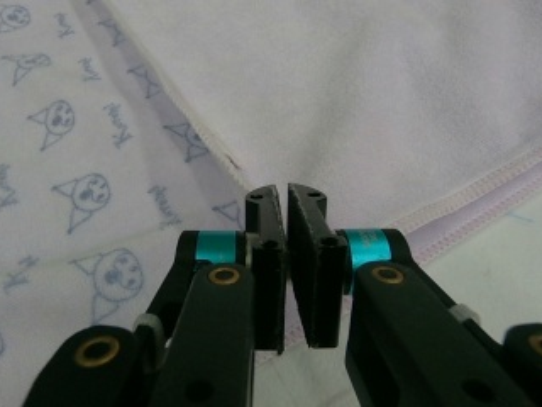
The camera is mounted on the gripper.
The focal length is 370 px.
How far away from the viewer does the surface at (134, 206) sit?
approximately 6.3 in
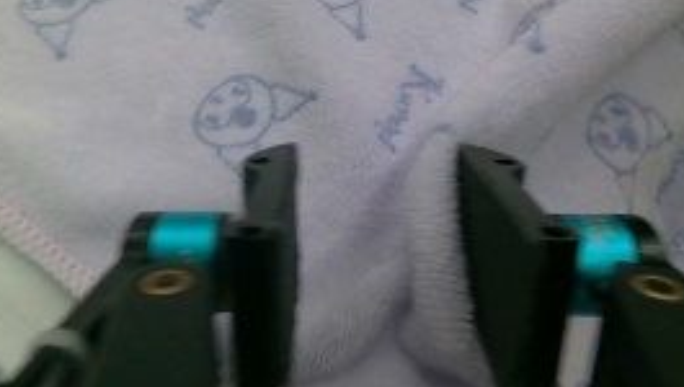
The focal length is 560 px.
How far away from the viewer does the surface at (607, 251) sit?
approximately 3.1 in
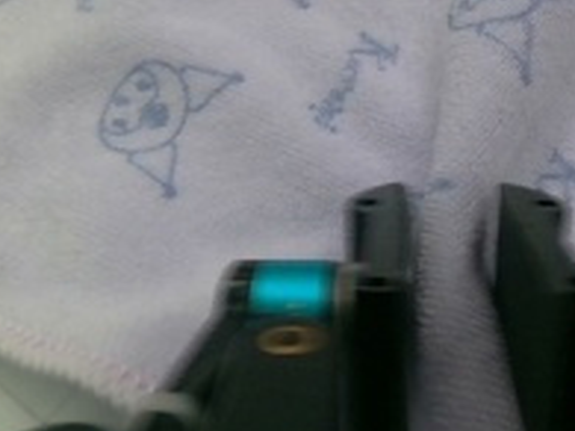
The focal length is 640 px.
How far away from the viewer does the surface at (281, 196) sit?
approximately 4.3 in
